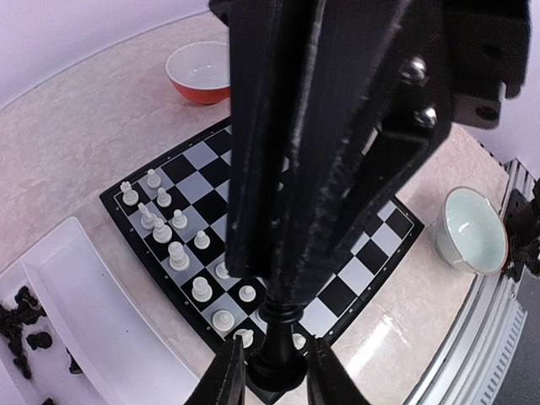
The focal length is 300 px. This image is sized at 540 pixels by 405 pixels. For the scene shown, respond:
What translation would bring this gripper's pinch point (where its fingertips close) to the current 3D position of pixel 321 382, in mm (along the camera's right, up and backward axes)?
(11, 6, 30)

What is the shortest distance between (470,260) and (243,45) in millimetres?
388

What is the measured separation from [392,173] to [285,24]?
0.147 feet

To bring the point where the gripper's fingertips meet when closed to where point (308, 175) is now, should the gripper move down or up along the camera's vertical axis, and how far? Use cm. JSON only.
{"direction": "up", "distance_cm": 5.6}

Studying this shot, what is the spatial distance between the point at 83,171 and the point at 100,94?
0.15m

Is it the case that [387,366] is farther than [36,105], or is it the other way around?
[36,105]

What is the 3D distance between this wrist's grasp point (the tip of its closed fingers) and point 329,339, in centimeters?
19.9

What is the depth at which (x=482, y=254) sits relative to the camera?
32.3cm

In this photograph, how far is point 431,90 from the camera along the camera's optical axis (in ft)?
0.20

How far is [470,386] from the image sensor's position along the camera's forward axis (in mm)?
265

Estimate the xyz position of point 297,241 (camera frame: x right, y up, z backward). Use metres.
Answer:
(0.006, -0.008, -0.064)

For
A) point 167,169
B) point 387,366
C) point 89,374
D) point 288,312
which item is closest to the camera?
point 288,312

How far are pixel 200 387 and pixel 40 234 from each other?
33.1 centimetres

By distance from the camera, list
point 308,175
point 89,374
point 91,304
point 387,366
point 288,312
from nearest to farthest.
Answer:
1. point 308,175
2. point 288,312
3. point 89,374
4. point 91,304
5. point 387,366

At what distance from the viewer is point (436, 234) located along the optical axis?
0.34m

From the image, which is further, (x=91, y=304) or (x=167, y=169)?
(x=167, y=169)

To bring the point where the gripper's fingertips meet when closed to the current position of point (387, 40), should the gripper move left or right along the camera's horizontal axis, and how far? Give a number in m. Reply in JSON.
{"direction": "right", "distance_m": 0.018}

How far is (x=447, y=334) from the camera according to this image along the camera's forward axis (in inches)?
11.77

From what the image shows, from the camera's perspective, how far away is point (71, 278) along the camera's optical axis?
25.9cm

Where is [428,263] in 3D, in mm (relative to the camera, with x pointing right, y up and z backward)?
(202, -78, -342)

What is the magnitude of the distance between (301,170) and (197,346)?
0.26 meters

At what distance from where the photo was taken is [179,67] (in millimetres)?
385

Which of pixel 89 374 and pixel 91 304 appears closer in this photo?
pixel 89 374

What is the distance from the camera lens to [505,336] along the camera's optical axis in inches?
11.87

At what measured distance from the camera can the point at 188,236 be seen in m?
0.29

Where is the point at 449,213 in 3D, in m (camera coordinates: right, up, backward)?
(0.225, -0.012, -0.331)

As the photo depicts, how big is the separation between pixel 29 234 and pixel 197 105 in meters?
0.29
